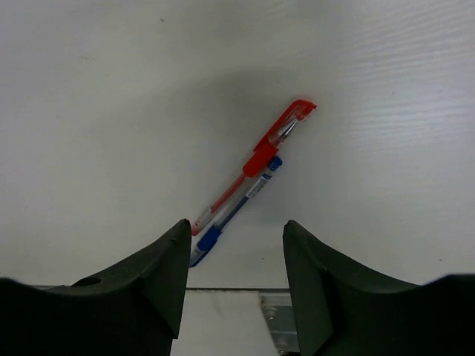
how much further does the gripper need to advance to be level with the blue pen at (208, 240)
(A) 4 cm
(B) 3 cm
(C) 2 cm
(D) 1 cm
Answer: A
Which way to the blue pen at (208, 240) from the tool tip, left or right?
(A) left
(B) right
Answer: A
